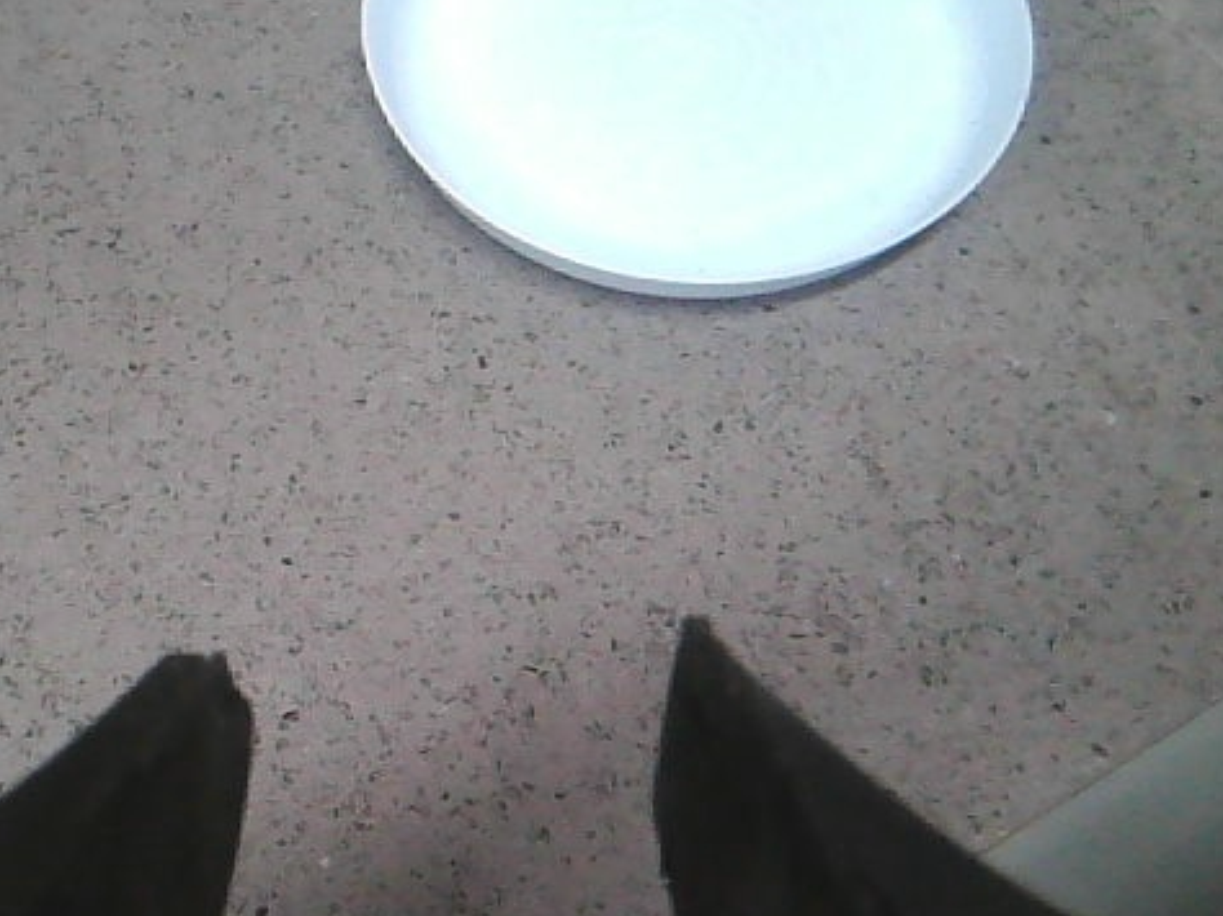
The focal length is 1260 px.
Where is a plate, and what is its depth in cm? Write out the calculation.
Pixel: (685, 94)
Edges: (377, 95), (1025, 95)
Span in the image = 1025 - 377 = 648 px
Physical span ≈ 17.4 cm
Distance = focal length * physical span / span in the image = 1260 * 17.4 / 648 = 33.8 cm
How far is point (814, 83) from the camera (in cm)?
36.2
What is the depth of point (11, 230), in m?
0.348
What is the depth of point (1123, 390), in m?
0.318
